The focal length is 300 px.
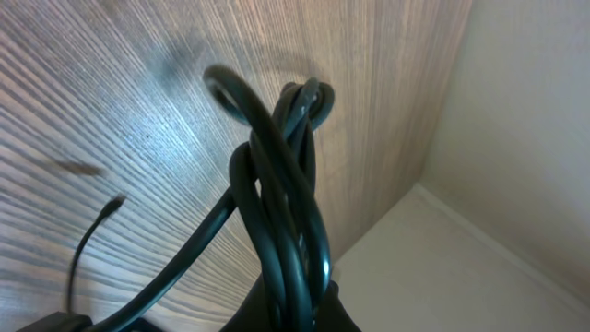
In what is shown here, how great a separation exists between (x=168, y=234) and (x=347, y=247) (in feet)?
2.051

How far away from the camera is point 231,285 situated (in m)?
0.510

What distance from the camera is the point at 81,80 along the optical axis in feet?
0.605

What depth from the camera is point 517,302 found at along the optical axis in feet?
2.469

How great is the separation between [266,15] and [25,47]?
15.8 centimetres

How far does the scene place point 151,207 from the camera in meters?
0.284

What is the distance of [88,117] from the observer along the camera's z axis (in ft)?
0.656

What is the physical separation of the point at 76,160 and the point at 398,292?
819mm

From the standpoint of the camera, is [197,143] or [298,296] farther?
[197,143]

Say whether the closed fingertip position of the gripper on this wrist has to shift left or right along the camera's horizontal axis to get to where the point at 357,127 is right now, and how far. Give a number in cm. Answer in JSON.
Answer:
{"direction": "right", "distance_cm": 9.5}

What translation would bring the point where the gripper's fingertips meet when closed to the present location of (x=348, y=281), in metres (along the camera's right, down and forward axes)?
(0.152, 0.291, 0.750)

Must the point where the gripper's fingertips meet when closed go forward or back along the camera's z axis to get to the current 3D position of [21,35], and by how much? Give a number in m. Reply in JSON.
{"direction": "forward", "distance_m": 0.060}

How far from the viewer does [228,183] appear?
1.108 feet

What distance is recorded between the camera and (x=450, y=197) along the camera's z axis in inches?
34.24

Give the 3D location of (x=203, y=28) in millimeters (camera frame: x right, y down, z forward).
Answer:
(-66, -100, 214)

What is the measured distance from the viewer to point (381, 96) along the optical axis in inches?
17.67

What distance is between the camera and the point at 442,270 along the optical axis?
0.820 m

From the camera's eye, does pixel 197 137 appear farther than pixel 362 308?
No

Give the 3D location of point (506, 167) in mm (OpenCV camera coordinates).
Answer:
(455, 1, 639)

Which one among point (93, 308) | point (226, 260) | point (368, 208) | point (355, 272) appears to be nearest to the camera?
point (93, 308)

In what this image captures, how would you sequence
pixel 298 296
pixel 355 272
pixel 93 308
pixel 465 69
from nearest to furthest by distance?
pixel 298 296 → pixel 93 308 → pixel 465 69 → pixel 355 272

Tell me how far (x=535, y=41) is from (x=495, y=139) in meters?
0.226

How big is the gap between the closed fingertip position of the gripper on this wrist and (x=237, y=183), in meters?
0.040

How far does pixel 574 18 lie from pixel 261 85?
0.428 meters

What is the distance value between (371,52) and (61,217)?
14.04 inches

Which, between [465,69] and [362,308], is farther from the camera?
[362,308]

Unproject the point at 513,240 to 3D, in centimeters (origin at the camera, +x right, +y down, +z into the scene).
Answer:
(57.2, 19.3, 77.9)
